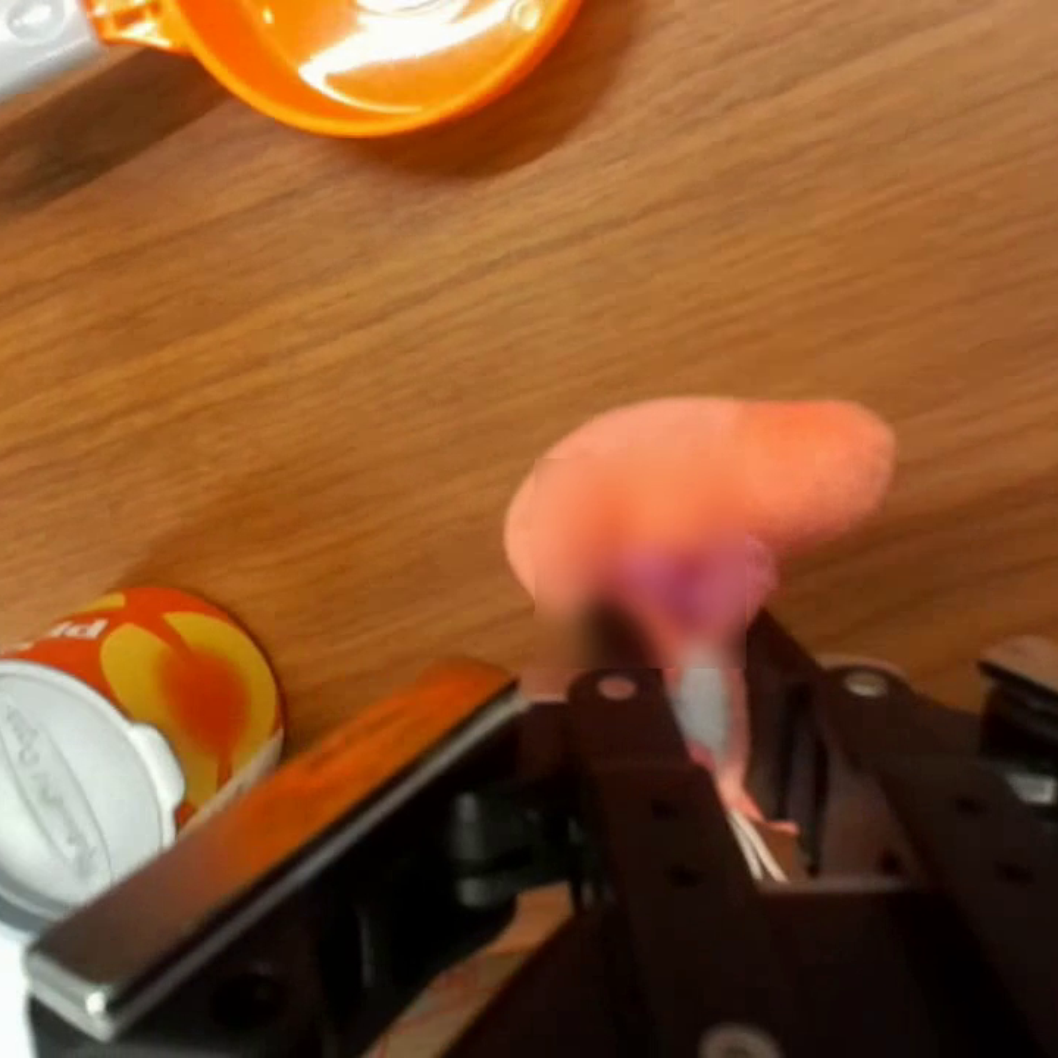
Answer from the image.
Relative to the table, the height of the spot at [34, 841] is 5.6 cm.
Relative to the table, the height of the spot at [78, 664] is 5.4 cm.
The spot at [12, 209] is 0.0 cm above the table.
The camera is 23.9 cm above the table.
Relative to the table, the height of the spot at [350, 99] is 1.6 cm.
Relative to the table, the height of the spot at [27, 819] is 5.6 cm.
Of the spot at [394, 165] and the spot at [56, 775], the spot at [56, 775] is higher.
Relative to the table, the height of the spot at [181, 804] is 5.9 cm.
